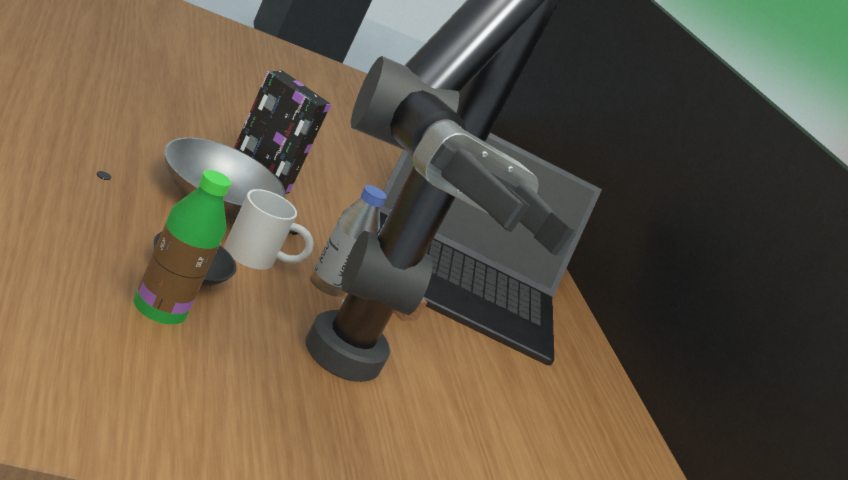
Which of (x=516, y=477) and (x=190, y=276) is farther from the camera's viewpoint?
(x=516, y=477)

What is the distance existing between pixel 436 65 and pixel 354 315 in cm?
33.5

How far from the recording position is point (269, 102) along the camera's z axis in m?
1.52

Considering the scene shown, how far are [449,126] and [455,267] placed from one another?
0.72 metres

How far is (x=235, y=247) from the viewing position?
133.6cm

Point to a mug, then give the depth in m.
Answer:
[265, 231], 1.319 m

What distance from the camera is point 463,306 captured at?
1.50 m

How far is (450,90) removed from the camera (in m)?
1.01

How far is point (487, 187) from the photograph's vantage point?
2.775 feet

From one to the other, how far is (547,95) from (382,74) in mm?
1162

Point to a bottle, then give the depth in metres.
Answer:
(184, 252), 1.114 metres

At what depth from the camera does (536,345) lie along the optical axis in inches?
59.00

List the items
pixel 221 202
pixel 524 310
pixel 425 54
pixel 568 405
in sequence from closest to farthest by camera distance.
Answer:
pixel 425 54 < pixel 221 202 < pixel 568 405 < pixel 524 310

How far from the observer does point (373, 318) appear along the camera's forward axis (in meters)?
1.21

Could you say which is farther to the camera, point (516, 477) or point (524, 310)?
point (524, 310)

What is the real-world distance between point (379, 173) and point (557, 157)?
370mm

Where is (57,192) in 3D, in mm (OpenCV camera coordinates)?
(-438, -57, 1281)

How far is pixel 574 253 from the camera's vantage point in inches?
71.88

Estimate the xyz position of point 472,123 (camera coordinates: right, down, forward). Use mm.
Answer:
(50, -121, 1114)
